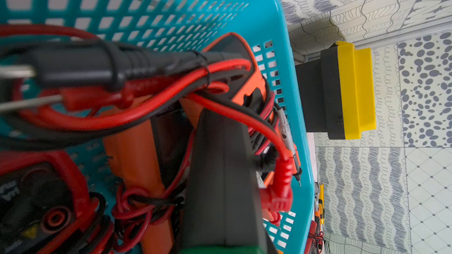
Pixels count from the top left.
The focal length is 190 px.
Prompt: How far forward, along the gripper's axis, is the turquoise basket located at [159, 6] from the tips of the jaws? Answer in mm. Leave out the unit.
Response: 56

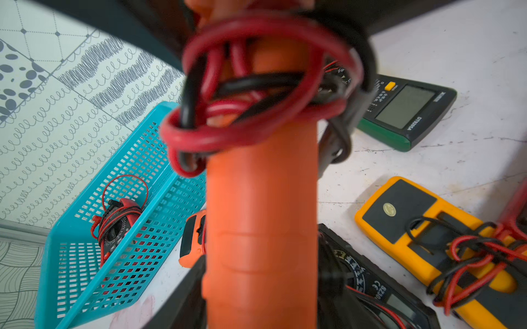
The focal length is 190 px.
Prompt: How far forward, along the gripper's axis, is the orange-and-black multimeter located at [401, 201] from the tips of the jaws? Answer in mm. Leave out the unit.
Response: 80

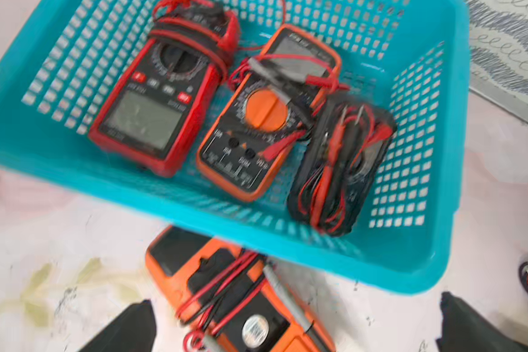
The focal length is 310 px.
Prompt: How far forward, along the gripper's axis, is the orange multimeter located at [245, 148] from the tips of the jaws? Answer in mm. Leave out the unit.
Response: 196

